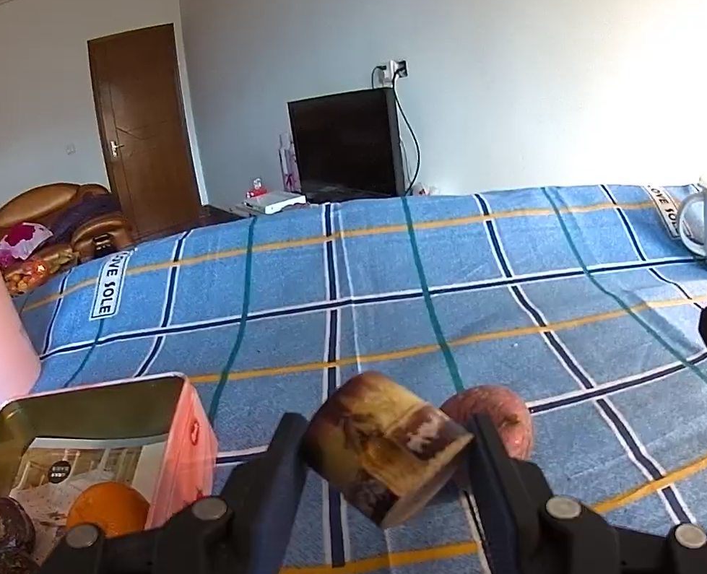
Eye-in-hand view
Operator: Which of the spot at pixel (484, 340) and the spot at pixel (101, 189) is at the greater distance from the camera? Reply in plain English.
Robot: Of the spot at pixel (484, 340) and the spot at pixel (101, 189), the one sitting further away is the spot at pixel (101, 189).
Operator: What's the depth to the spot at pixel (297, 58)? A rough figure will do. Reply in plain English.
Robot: The spot at pixel (297, 58) lies at roughly 220 cm from the camera.
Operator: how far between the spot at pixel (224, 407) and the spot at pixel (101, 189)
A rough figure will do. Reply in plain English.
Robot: Going straight from the spot at pixel (224, 407) to the spot at pixel (101, 189) covers 380 cm.
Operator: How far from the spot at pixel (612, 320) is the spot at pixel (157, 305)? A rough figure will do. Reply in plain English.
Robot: The distance separating the spot at pixel (157, 305) and the spot at pixel (612, 320) is roughly 39 cm.
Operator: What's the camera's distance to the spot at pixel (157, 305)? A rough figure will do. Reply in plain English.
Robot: The range from the camera to the spot at pixel (157, 305) is 39 cm.
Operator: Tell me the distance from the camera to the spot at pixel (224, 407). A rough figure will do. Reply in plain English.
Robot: The camera sees the spot at pixel (224, 407) at a depth of 26 cm.
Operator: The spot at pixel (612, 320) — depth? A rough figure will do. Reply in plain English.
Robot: From the lens, the spot at pixel (612, 320) is about 29 cm away.
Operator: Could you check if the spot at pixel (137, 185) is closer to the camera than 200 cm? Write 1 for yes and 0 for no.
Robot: 0
